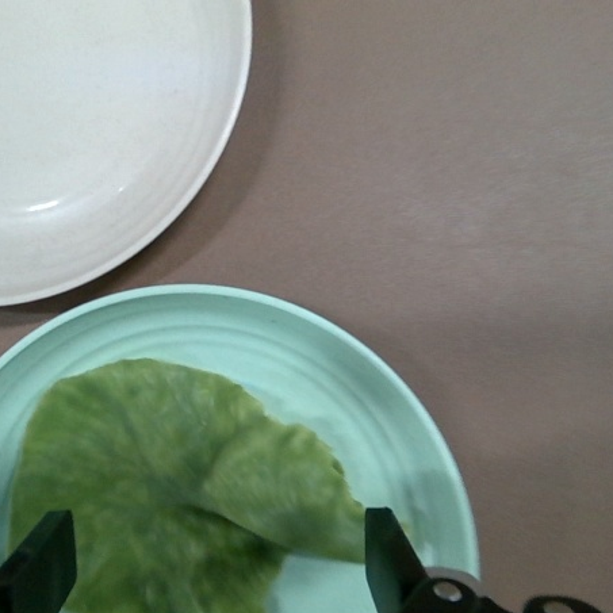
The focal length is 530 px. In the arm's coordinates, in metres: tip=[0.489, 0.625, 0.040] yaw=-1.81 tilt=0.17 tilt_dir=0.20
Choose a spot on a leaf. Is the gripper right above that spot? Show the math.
Leaf: at (190, 490)
Where the gripper would land: (223, 509)
Gap right in the picture ≈ -0.012 m
Gap up in the picture ≈ 0.005 m
Picture right, in the arm's axes = (cos(yaw), sin(yaw)) = (cos(-1.81), sin(-1.81)) = (-0.237, -0.972)
Picture up, in the arm's axes = (-sin(yaw), cos(yaw)) = (0.972, -0.237)
Move = gap right × picture right + gap up × picture up = -0.012 × (-0.237, -0.972) + 0.005 × (0.972, -0.237) = (0.008, 0.010) m
New position = tip + move = (0.489, 0.625) + (0.008, 0.010) = (0.497, 0.635) m
Length of the move = √(0.008² + 0.010²) = 0.013 m
Lined up (within 0.02 m)? 0.013 < 0.02, so yes
